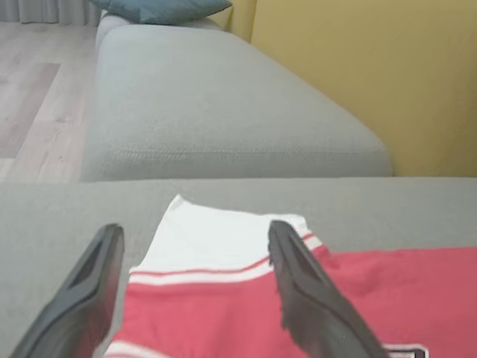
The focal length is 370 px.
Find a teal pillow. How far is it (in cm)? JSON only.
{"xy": [154, 2], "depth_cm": 151.4}
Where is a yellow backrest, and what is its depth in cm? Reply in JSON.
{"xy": [463, 40], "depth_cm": 59.1}
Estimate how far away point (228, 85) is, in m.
0.805
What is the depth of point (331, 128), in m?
0.693
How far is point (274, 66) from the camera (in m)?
1.060
